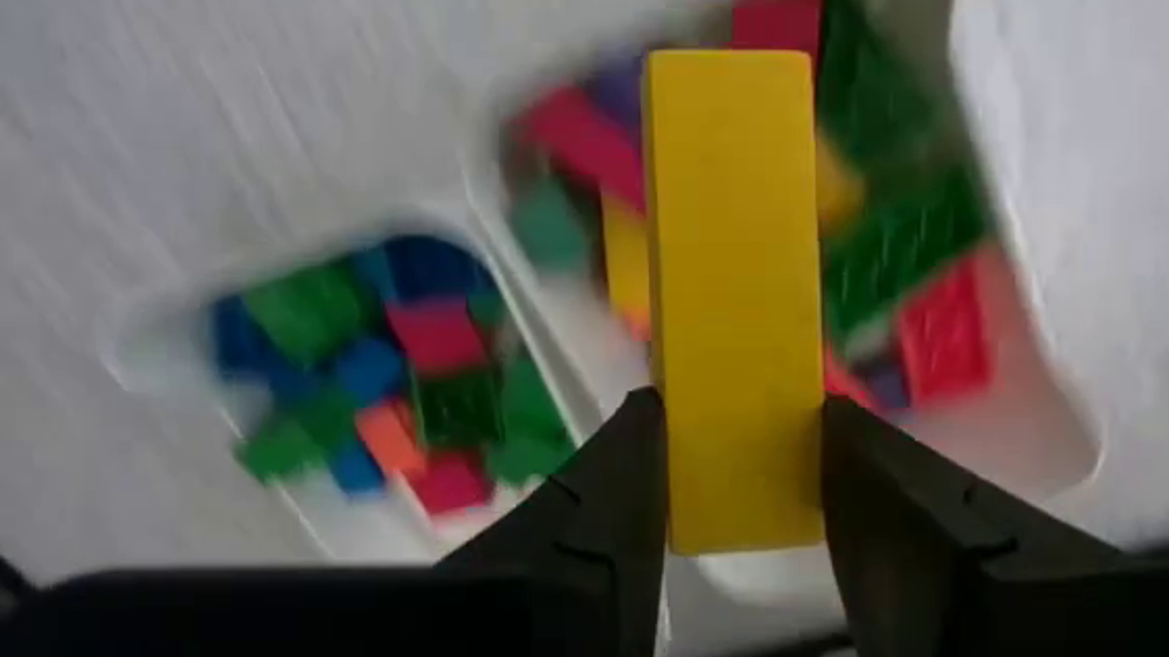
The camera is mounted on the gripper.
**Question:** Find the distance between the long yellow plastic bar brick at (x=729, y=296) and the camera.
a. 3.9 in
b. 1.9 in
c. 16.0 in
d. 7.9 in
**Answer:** a

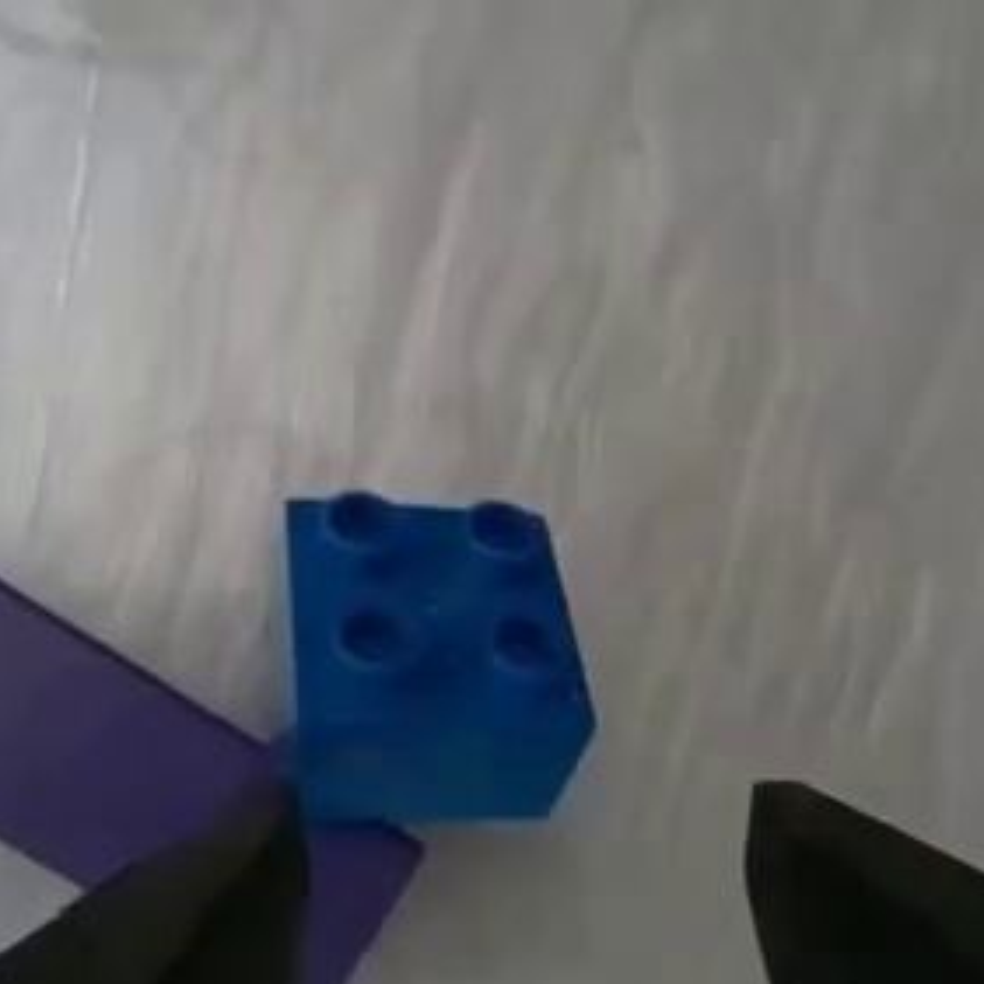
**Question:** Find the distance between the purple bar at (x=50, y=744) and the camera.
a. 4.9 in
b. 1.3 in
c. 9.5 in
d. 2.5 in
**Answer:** a

